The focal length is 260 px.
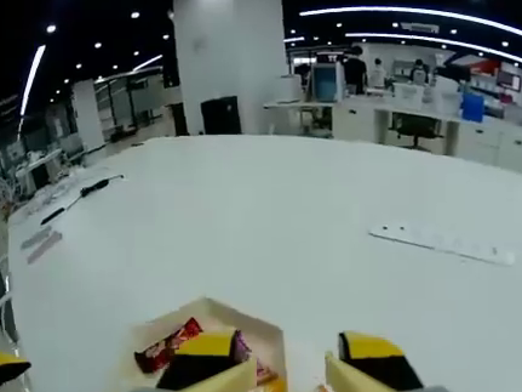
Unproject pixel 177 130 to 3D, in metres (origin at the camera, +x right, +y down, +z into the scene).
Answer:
(-1.223, -0.956, 3.507)

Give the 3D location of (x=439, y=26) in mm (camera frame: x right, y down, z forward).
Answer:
(3495, -3706, 3471)

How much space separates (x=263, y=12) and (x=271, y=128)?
5.119 feet

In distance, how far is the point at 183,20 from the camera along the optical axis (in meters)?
2.615

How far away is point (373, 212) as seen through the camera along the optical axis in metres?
0.493

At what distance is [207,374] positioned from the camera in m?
0.065

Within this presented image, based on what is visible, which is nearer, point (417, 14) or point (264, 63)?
point (264, 63)

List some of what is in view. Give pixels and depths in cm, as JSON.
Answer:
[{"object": "long white strip", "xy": [441, 244], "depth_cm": 36.5}, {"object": "tray", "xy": [226, 311], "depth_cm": 28.6}, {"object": "purple-wrapped candy", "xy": [239, 347], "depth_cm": 8.6}]

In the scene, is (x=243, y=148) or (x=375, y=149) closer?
(x=375, y=149)

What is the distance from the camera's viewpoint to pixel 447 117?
1628mm

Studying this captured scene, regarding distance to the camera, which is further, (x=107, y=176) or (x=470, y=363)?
(x=107, y=176)

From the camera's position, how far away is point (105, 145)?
16.711 feet

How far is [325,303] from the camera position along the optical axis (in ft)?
1.014

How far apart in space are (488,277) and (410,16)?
18.852ft

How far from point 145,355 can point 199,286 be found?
149 millimetres

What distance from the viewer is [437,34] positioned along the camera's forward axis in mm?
3699

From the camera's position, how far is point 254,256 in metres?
0.421

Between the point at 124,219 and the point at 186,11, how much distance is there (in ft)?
10.302
